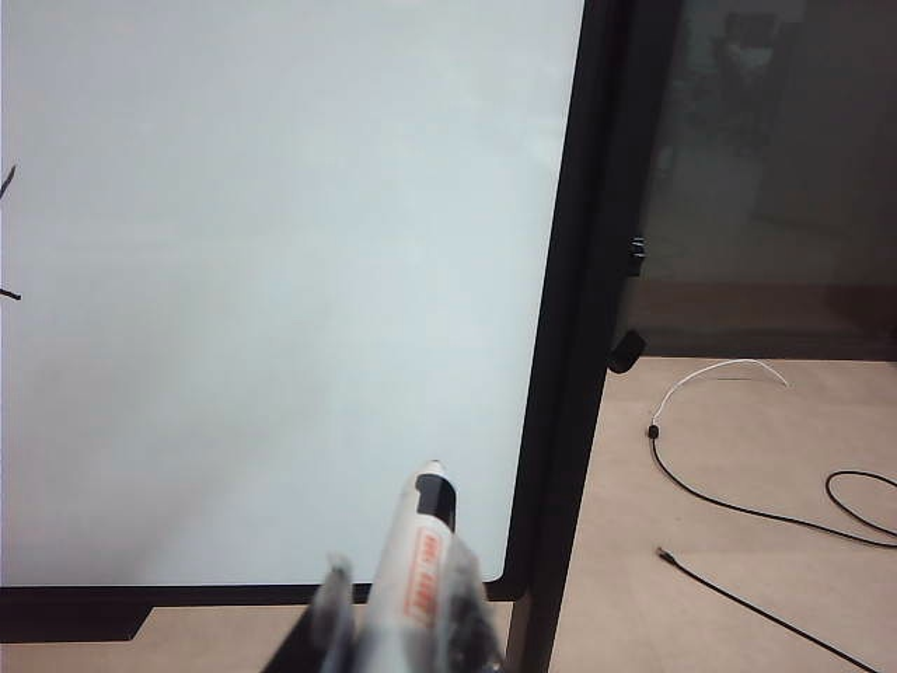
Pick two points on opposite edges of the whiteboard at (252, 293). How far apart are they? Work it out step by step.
Physical size ≈ 24.5 cm
Opposite edges: (20, 293), (540, 293)
Size in pixels = 540 − 20 = 520 px
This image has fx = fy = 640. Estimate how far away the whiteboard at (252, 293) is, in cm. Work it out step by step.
Distance = focal length × physical size ÷ size in pixels = 640 × 24.5 ÷ 520 = 30.2 cm
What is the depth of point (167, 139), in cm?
27.2
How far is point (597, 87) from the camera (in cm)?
27.4
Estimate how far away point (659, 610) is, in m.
1.22
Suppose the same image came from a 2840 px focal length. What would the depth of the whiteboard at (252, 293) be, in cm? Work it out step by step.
Distance = focal length × physical size ÷ size in pixels = 2840 × 24.5 ÷ 520 = 133.8 cm
